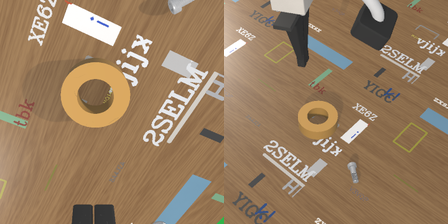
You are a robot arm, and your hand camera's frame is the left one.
Distance from the claw tips to the roll of tape at 99,111 is estimated at 109mm.
